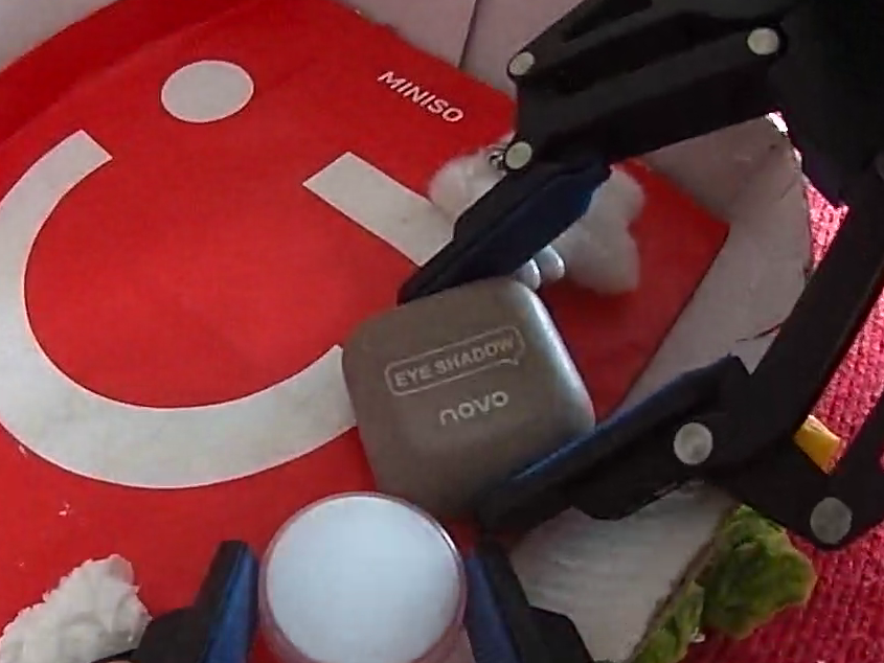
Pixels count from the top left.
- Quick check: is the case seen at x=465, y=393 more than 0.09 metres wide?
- no
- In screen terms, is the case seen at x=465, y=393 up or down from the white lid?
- up
